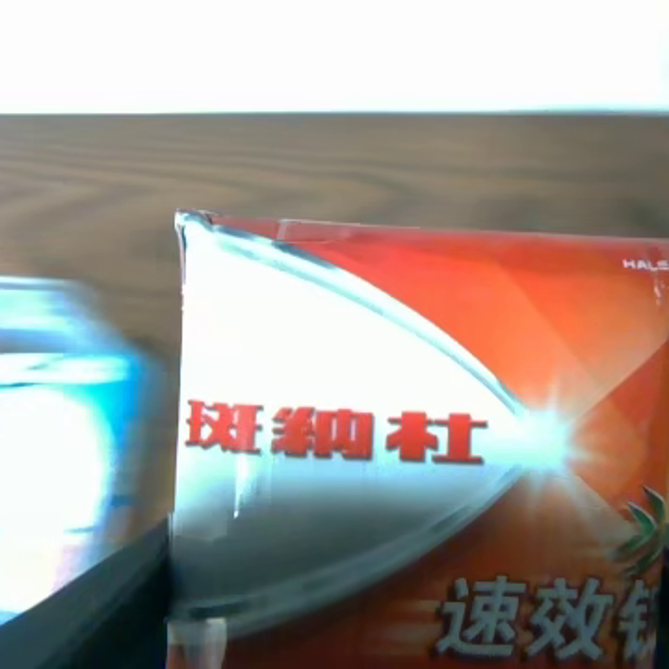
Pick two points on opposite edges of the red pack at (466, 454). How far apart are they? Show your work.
Real size: about 6.1 cm
Edge pixels: (178, 437), (668, 467)
Size in the image = sqrt((668 - 178)^2 + (467 - 437)^2) = 491 px
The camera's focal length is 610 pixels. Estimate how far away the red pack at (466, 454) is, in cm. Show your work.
Depth = focal length * real size / size in the image = 610 * 6.1 / 491 = 7.6 cm
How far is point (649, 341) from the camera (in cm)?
7.5
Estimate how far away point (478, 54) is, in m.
0.348
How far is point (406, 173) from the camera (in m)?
0.391
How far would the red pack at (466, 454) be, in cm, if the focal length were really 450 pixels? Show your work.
Depth = focal length * real size / size in the image = 450 * 6.1 / 491 = 5.6 cm
